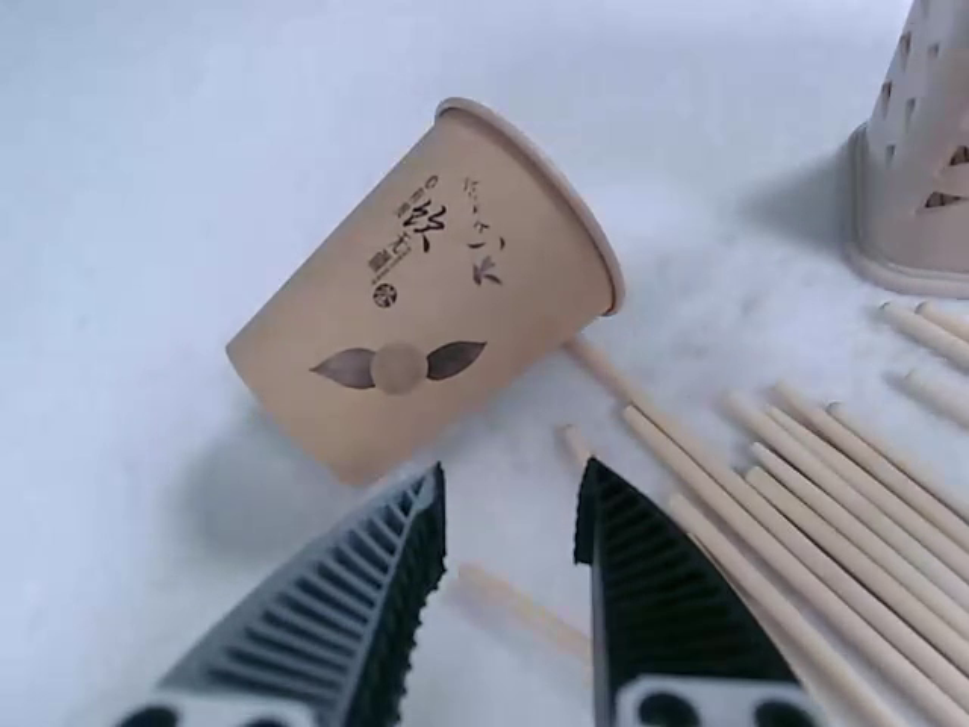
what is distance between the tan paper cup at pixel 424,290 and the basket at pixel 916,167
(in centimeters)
11.3 centimeters
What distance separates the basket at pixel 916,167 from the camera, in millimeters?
153 millimeters
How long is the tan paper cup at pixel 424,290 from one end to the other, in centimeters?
7.7 centimeters
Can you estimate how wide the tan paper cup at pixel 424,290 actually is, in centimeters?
5.2 centimeters
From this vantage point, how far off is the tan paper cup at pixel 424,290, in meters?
0.141 meters
